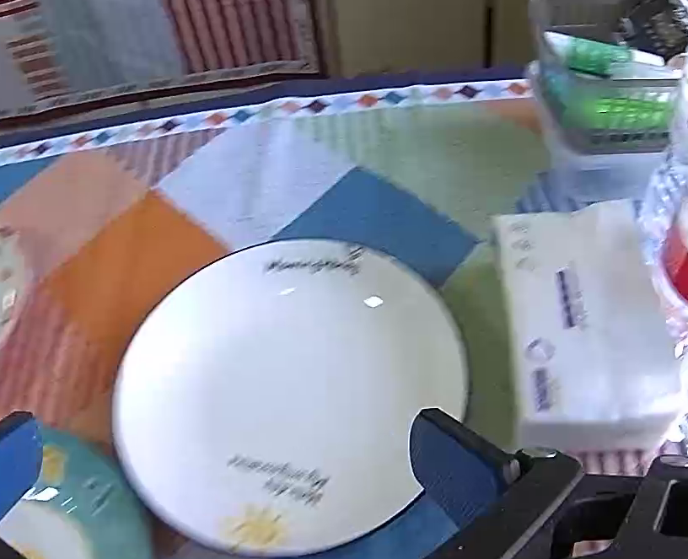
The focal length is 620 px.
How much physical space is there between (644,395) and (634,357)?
0.021m

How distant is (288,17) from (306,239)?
2.984 feet

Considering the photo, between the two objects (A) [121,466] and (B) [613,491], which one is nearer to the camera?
(B) [613,491]

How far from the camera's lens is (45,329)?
16.64 inches

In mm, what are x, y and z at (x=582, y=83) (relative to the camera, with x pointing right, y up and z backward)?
(154, 120, -364)

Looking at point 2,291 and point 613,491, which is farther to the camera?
point 2,291

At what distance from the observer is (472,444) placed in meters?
0.113

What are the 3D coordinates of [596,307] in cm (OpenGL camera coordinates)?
(13.9, -1.5, -32.5)

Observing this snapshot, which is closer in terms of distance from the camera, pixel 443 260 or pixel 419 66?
pixel 443 260

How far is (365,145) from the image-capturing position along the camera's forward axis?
501mm

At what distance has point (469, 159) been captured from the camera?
0.480 m

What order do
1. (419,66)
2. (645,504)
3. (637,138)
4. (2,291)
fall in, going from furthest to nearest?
(419,66) → (2,291) → (637,138) → (645,504)

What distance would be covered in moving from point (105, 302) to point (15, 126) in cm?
118.3

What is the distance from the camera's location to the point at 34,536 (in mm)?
301

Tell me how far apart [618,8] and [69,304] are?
18.43 inches

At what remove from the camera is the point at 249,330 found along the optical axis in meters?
0.393

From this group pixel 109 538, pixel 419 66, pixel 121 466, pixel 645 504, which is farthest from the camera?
pixel 419 66

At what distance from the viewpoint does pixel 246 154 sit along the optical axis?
510mm

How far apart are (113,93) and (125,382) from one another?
3.767 ft

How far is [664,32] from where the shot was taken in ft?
1.334

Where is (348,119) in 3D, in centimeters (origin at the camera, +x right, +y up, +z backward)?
(0.6, 13.5, -52.5)

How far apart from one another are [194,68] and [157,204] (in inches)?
35.62

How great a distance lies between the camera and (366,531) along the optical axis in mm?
288
